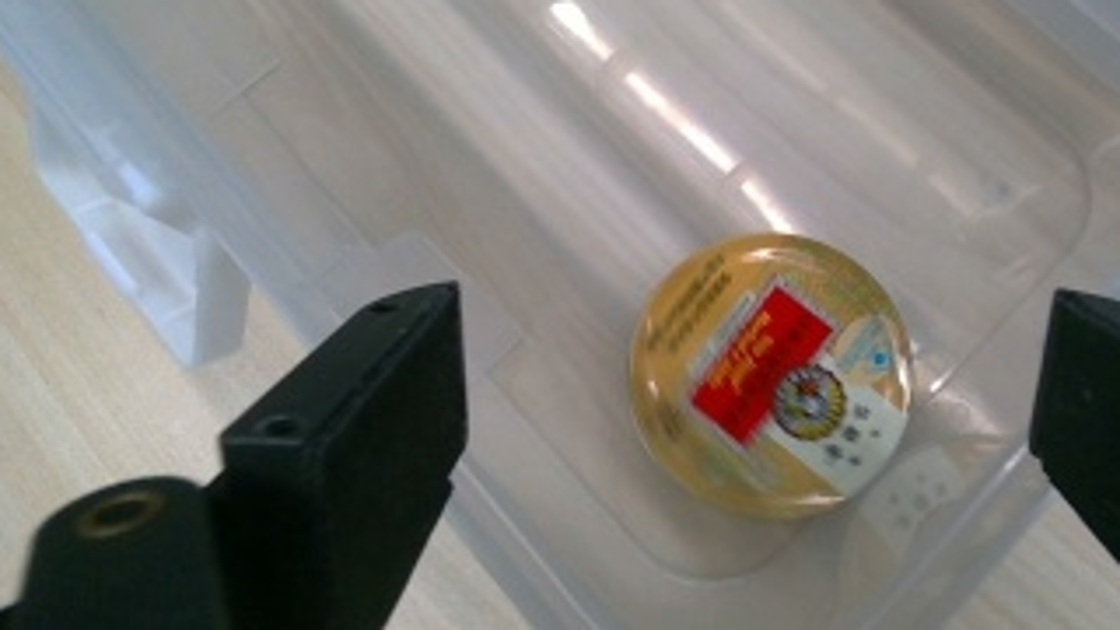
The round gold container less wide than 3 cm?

no

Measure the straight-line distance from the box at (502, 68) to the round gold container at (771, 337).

around 12.6 cm

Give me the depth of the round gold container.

around 18.5 cm

